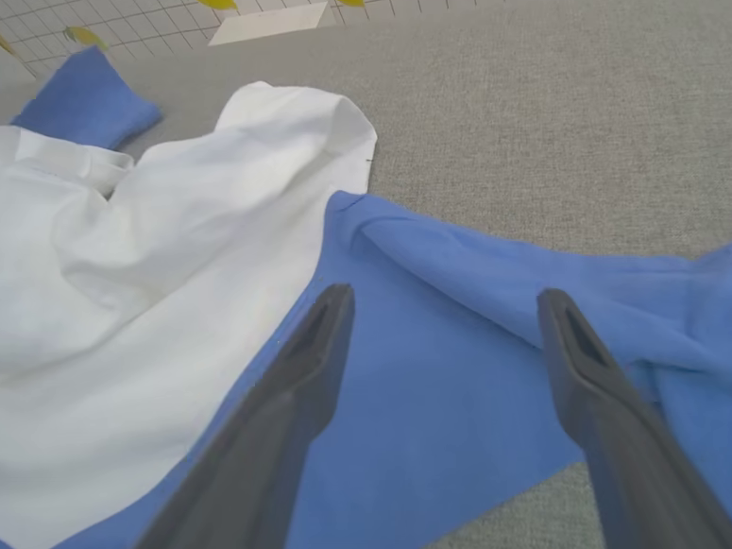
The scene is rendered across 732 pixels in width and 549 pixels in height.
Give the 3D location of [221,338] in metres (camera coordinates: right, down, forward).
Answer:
(-0.056, 0.025, 0.196)

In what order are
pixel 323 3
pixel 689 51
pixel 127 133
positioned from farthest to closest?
1. pixel 323 3
2. pixel 127 133
3. pixel 689 51

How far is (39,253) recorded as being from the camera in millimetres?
188

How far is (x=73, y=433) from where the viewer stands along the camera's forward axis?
0.187 m

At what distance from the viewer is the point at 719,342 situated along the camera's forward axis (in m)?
0.124

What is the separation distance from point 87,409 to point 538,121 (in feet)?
0.745

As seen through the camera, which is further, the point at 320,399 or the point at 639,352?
the point at 639,352

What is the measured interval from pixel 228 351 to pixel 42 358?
0.066 meters

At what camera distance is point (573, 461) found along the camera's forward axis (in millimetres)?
140

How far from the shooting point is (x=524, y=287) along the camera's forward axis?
0.157 meters

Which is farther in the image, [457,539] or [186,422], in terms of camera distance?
[186,422]

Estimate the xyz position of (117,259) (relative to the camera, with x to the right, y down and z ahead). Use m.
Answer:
(-0.090, -0.006, 0.184)

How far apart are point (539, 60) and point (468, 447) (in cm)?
20.8

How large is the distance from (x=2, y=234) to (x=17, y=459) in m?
0.083

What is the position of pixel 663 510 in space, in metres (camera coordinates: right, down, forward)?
(0.039, 0.031, 0.058)

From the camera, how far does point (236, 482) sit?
0.068 metres

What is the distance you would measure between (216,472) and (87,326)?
0.148m

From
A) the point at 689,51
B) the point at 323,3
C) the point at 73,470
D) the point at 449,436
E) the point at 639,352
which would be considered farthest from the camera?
the point at 323,3

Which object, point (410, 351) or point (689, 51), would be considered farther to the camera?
point (689, 51)

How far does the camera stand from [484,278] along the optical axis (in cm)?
16.4

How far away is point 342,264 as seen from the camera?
0.656 feet

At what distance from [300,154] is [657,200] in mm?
149

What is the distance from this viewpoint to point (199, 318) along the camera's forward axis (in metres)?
0.197
